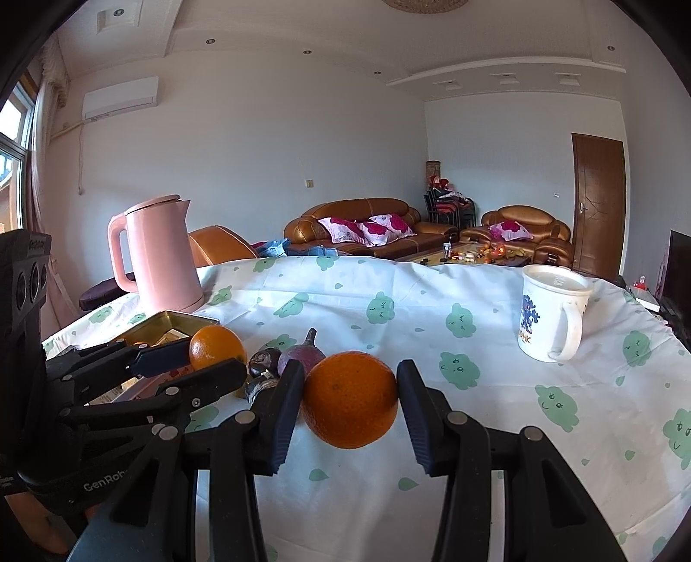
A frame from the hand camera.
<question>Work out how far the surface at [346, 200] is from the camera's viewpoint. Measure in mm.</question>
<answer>3064 mm</answer>
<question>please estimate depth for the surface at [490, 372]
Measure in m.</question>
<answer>0.246 m</answer>
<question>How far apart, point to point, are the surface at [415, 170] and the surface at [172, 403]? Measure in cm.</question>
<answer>462.6 cm</answer>
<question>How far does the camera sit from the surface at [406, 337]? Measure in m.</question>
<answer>0.332 m</answer>
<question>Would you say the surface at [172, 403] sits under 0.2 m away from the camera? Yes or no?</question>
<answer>Yes</answer>
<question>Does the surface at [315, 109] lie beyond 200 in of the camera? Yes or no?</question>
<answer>No</answer>
